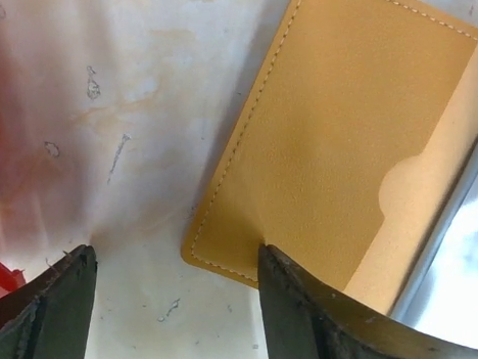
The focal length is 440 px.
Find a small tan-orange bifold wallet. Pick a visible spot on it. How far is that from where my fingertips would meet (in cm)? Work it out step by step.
Where the fingertips would meet: at (175, 257), depth ≈ 14.9 cm
Small tan-orange bifold wallet: at (383, 76), depth ≈ 14.2 cm
Forward = object depth − fingertip depth = 14.2 − 14.9 = -0.7 cm
Right of the fingertips ≈ 6.7 cm
Down from the fingertips ≈ -5.9 cm
Total distance = √(forward² + right² + down²) = √((-0.7)² + 6.7² + (-5.9)²) = 9.0 cm
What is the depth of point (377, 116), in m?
0.144
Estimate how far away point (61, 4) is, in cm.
14.1
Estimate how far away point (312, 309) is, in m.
0.092
